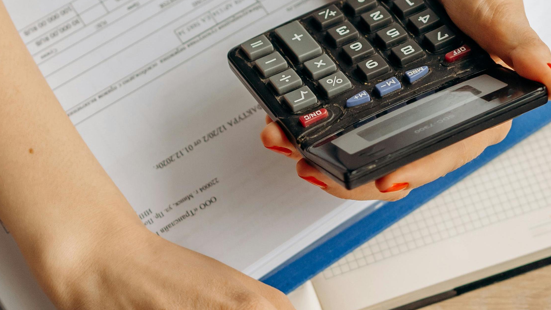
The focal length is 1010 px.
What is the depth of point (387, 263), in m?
0.420
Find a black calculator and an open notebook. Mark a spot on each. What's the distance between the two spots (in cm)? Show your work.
Black calculator: at (379, 82), depth ~ 38.9 cm
Open notebook: at (477, 233), depth ~ 42.3 cm
Offset across the image ~ 7.3 cm
Depth offset = 42.3 - 38.9 = 3.4 cm
Straight-line distance = sqrt(offset across the image**2 + depth offset**2) = sqrt(7.3**2 + 3.4**2) = 8.1 cm
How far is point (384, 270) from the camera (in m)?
0.419
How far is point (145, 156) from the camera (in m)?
0.417
